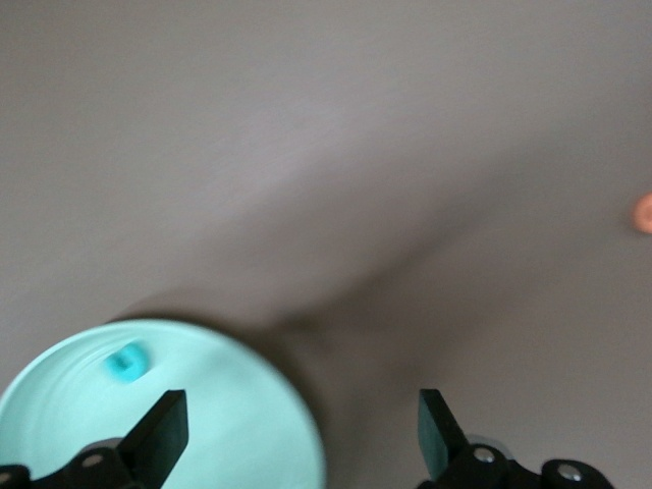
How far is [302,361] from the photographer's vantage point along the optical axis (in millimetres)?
248

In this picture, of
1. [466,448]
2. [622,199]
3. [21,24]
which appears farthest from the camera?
[622,199]

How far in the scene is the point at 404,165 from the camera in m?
0.23

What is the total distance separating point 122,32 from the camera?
8.41 inches

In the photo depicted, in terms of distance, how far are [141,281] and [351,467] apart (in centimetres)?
18.2

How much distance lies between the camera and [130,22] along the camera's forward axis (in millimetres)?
213

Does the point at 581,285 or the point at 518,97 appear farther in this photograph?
the point at 581,285

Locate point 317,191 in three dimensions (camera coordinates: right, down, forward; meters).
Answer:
(-0.007, -0.034, 0.231)

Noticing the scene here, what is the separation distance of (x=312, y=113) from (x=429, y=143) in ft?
0.23

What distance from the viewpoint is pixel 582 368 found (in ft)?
0.83

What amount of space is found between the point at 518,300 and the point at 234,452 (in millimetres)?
204

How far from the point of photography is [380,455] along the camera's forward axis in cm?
26.1

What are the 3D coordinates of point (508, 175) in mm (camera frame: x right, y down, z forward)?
(106, -43, 231)

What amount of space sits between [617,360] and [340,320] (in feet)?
0.60

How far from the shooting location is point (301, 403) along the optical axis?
253mm

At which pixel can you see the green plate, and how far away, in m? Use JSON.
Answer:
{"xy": [245, 427], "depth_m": 0.248}

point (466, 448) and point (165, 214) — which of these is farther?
point (165, 214)

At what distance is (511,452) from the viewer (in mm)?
263
